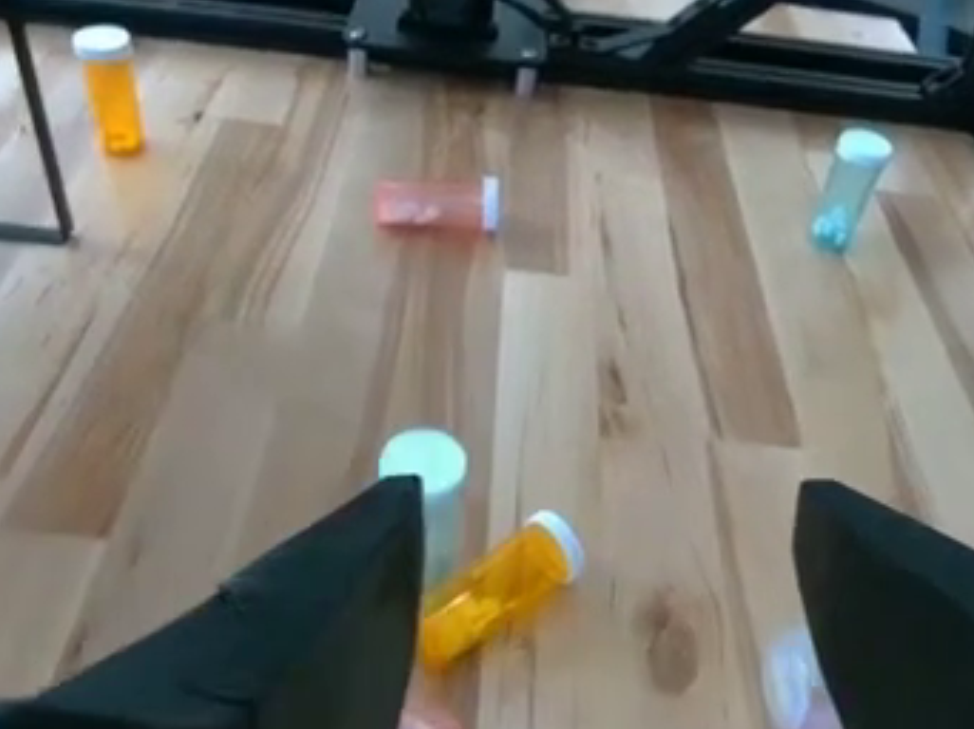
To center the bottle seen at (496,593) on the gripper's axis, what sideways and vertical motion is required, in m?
Left 0.027 m, down 0.126 m.

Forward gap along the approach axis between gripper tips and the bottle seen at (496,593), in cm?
17.3 cm.

